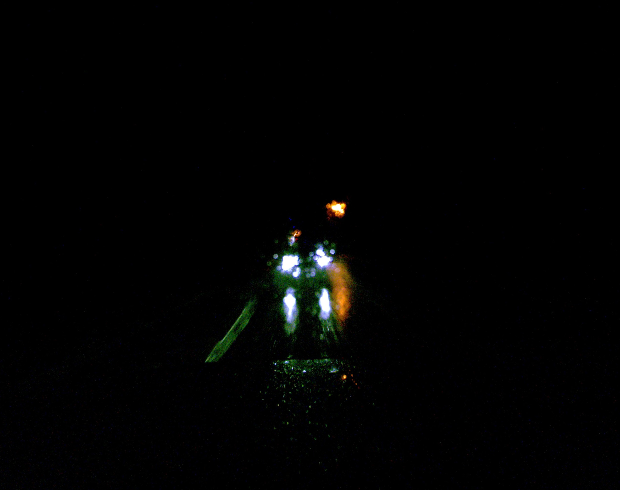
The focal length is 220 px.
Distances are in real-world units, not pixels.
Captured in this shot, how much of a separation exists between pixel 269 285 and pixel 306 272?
1.73 meters

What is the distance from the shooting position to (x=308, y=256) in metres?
9.90

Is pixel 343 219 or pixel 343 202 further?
pixel 343 202

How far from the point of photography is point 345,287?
26.5 feet

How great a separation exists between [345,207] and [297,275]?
85.0 ft

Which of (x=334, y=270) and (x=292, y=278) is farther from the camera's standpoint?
(x=334, y=270)

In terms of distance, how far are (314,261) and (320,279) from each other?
0.95 metres

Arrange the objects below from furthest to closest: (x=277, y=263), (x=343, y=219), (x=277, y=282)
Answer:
(x=343, y=219) → (x=277, y=263) → (x=277, y=282)

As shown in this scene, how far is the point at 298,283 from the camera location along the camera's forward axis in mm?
8995

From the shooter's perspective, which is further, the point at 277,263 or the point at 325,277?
the point at 277,263

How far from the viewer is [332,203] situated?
3404 cm

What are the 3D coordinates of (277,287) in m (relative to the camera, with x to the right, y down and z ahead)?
(-1.36, 1.63, 8.82)

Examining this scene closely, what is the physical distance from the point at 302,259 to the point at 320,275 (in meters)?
1.04

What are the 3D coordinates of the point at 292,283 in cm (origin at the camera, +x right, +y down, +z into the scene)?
(-76, 151, 906)

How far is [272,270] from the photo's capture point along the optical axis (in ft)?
47.2

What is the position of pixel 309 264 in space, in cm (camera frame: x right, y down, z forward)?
(-6, 73, 906)

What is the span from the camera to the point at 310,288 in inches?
371

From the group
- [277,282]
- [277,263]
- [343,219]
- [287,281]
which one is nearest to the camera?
[287,281]

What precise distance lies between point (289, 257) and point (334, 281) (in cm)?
233

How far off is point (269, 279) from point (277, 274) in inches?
75.4

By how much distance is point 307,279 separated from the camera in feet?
31.3

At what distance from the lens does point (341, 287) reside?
8.11 metres

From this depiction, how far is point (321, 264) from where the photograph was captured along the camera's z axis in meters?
9.95
